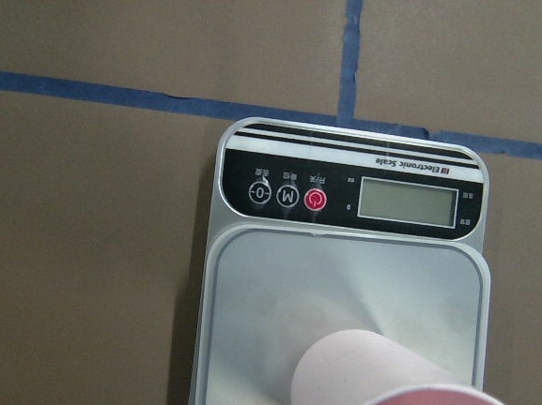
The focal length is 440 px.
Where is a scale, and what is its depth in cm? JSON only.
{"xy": [344, 229], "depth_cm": 22.6}
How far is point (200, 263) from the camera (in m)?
0.242
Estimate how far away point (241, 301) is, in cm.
21.0
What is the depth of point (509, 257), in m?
0.260
